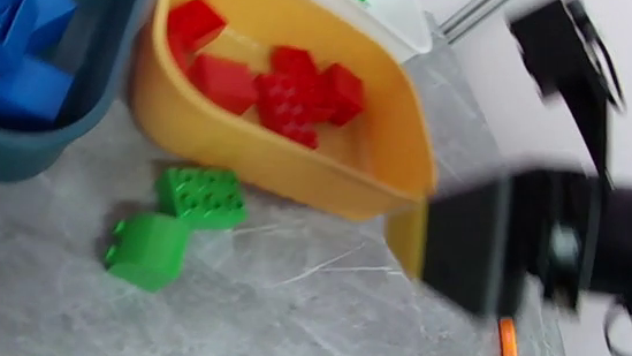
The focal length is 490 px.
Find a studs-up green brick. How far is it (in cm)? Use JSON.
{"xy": [203, 197], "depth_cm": 28.0}
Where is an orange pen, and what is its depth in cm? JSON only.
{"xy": [507, 346], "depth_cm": 43.3}
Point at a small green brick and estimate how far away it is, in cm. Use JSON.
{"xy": [145, 256], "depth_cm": 23.3}
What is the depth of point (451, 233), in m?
0.176
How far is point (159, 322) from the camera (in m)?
0.250
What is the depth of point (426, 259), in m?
0.183
